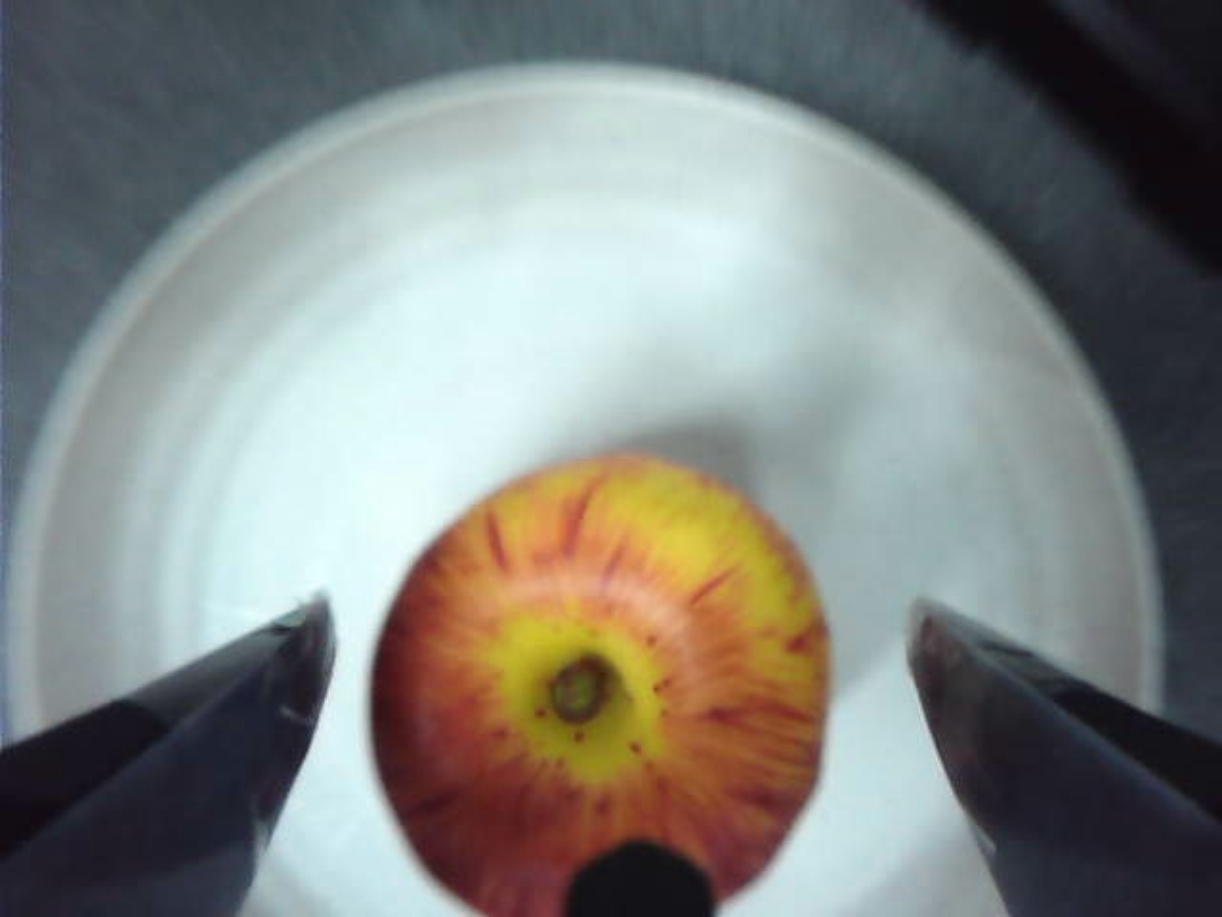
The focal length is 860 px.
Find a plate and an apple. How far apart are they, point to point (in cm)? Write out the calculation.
Plate: at (493, 276), depth ≈ 16.9 cm
Apple: at (600, 667), depth ≈ 10.9 cm
Gap in the image plane ≈ 6.6 cm
Depth gap = 16.9 − 10.9 = 6.0 cm
Total distance = √(gap in the image plane² + depth gap²) = √(6.6² + 6.0²) = 8.9 cm
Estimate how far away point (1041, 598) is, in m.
0.158
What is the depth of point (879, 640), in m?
0.167
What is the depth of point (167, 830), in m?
0.091
